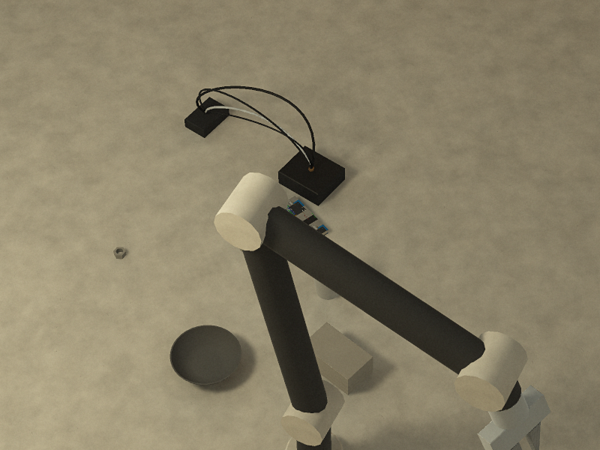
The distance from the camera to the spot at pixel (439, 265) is 3.62 m.
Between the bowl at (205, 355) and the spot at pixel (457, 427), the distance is 0.59 m.
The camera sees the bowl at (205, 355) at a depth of 3.47 m.
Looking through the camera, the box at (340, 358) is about 3.39 m away.
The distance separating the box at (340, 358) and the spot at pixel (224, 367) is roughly 0.27 m.
